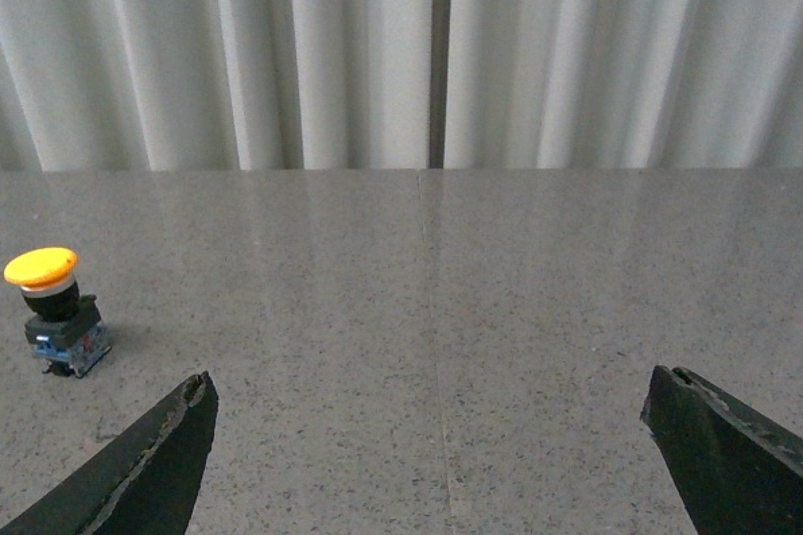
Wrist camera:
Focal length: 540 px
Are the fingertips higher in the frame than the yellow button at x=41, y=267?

no

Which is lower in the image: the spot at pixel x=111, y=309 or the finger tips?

the finger tips

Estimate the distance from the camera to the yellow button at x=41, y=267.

31.0 cm

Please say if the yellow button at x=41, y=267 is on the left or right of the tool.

left

